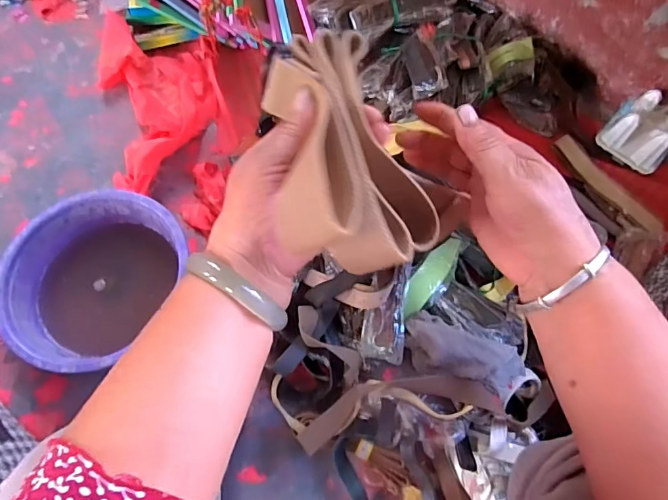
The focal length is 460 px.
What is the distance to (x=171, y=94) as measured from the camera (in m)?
1.006

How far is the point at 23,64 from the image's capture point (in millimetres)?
1034

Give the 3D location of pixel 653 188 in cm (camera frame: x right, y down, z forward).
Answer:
(63.9, -12.4, 91.5)

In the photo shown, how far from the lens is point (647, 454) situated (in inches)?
10.21

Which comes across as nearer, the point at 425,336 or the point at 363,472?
the point at 425,336

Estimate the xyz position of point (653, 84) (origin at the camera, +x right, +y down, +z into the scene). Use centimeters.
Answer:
(63.1, -32.8, 88.4)

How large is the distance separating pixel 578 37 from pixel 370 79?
1.491ft

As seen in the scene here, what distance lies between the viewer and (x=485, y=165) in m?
0.280

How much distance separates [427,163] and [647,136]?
0.770 metres

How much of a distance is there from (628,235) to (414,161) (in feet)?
2.197

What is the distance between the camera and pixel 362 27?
89.2 centimetres

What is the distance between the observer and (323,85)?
0.285 metres

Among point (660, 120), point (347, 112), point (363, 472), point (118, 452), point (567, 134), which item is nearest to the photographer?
point (118, 452)

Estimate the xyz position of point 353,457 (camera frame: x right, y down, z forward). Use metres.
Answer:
(0.030, 0.311, 0.727)

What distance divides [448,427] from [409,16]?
0.785 metres

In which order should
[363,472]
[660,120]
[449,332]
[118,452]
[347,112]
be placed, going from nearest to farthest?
[118,452]
[347,112]
[449,332]
[363,472]
[660,120]

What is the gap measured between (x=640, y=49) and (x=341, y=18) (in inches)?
22.79

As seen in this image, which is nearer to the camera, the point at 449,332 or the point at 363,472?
the point at 449,332

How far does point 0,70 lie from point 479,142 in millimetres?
1177

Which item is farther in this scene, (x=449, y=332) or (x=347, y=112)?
(x=449, y=332)

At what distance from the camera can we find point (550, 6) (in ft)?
3.008

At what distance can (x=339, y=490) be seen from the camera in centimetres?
73.3

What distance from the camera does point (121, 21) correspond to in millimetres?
1030
